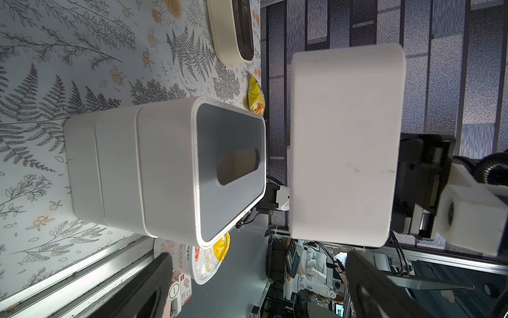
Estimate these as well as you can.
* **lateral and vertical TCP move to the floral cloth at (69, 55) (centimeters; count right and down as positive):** (-21.1, -9.4)
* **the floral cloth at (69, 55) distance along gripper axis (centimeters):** 16.7
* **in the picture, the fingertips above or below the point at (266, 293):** above
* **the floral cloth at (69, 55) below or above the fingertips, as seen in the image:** above
